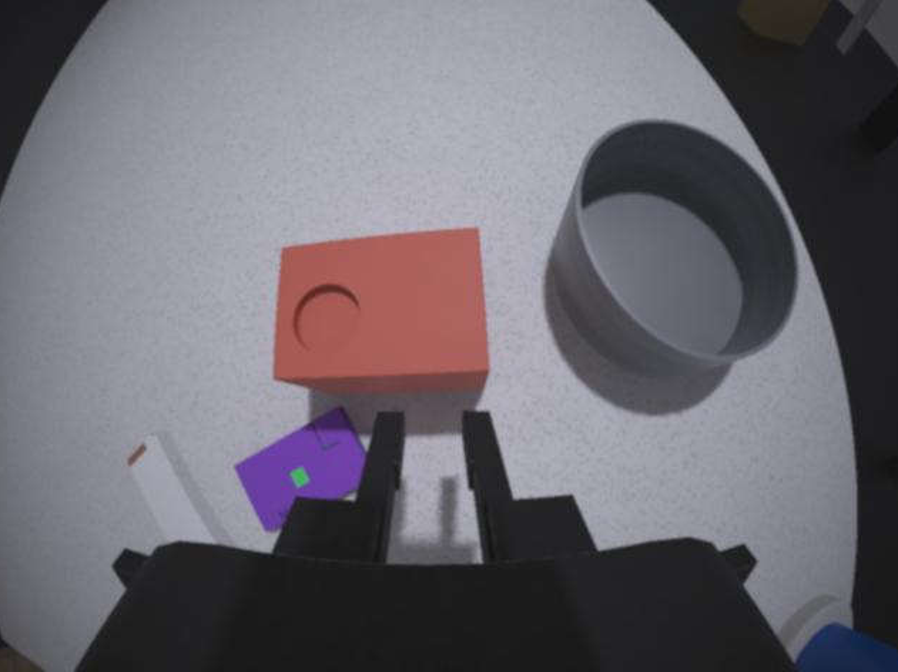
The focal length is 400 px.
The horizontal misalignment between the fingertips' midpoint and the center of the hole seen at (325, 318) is 6 centimeters.
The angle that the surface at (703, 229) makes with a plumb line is 90 degrees.
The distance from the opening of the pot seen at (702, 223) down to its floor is 5 centimeters.
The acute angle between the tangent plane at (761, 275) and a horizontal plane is 90 degrees.
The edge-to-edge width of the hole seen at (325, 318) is 3 centimeters.
